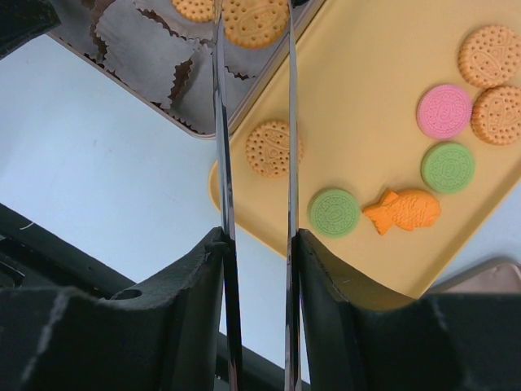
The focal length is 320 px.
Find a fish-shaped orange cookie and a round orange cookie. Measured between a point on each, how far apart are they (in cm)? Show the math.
Fish-shaped orange cookie: pixel (411, 209), depth ≈ 26.8 cm
Round orange cookie: pixel (496, 114), depth ≈ 26.1 cm
Gap across the image ≈ 10.5 cm
Depth gap = 26.8 - 26.1 = 0.7 cm
Total distance = √(gap across the image² + depth gap²) = √(10.5² + 0.7²) = 10.5 cm
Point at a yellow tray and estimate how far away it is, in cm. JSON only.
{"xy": [371, 54], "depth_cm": 26.3}
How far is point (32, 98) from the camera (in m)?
0.274
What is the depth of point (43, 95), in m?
0.273
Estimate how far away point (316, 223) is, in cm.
28.0
